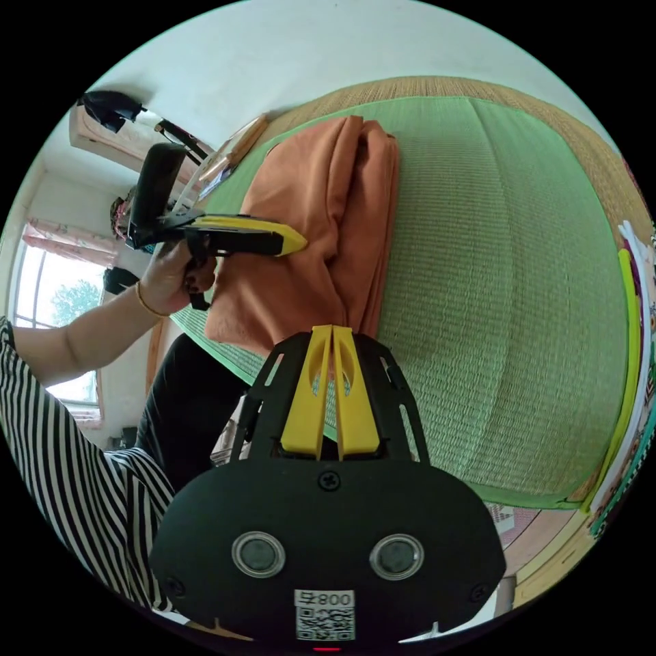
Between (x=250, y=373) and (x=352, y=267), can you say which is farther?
(x=250, y=373)

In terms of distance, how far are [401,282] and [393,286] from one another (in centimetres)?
1.0

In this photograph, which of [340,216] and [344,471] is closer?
[344,471]

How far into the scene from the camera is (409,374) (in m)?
0.188

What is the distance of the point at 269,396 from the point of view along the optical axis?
0.074 m

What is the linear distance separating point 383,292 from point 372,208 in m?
0.105

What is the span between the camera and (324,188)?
0.689 ft

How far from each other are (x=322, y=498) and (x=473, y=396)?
7.13 inches

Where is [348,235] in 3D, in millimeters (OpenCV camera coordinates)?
(22, -118, 213)

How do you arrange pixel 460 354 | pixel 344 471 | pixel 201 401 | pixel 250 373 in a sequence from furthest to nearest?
pixel 201 401 > pixel 250 373 > pixel 460 354 > pixel 344 471

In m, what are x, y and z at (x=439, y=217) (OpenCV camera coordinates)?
(0.139, -0.147, 0.195)

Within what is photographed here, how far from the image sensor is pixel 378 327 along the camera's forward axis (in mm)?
213

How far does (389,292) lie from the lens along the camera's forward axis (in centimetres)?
21.5

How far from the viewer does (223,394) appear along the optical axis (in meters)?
0.451

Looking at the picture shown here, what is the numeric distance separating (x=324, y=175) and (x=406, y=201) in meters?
0.120

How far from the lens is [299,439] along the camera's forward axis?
61 mm

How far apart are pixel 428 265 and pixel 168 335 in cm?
308.5

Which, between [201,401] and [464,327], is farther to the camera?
[201,401]

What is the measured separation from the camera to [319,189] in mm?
210

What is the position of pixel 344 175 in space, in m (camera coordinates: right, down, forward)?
(0.019, -0.211, 0.205)

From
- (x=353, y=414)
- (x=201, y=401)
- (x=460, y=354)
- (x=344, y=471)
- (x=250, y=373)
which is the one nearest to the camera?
(x=344, y=471)

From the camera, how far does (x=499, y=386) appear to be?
0.138 metres

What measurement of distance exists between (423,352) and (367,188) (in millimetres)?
211
